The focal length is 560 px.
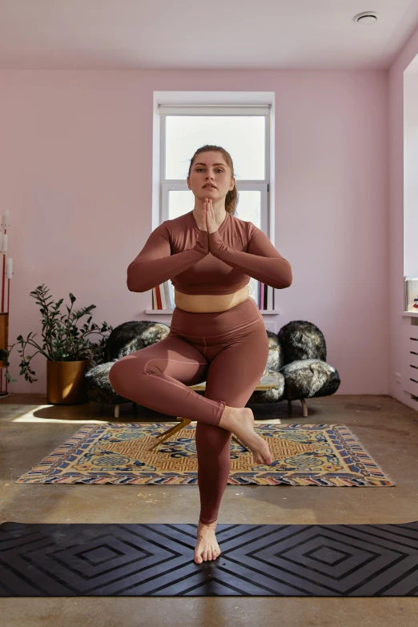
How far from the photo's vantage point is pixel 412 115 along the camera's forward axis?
5172 mm

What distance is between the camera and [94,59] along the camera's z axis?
5504 mm

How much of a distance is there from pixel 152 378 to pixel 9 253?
440 centimetres

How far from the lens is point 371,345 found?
5.67 meters

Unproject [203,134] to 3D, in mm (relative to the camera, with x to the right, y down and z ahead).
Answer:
(-57, -1956, 6098)

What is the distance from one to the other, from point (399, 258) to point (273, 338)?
1417mm

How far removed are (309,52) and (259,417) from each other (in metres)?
3.45

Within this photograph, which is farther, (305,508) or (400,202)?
(400,202)

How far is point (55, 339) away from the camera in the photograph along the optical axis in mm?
5195

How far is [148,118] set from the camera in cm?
572

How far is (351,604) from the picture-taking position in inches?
63.7

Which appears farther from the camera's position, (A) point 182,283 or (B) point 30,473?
(B) point 30,473

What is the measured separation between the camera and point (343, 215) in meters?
5.68

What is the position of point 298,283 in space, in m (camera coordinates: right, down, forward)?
(0.91, -0.31, 5.68)

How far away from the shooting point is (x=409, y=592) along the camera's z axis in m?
1.67

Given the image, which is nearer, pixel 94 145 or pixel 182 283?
pixel 182 283

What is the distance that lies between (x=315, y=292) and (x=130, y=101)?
272 cm

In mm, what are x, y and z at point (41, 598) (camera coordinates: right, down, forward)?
(-495, 841, 1650)

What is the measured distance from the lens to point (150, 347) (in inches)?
79.6

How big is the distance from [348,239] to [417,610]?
4.48m

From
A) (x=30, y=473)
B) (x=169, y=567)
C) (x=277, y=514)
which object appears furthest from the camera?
(x=30, y=473)

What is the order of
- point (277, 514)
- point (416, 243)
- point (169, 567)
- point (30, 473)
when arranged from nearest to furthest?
point (169, 567)
point (277, 514)
point (30, 473)
point (416, 243)

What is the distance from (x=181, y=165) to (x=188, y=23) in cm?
157
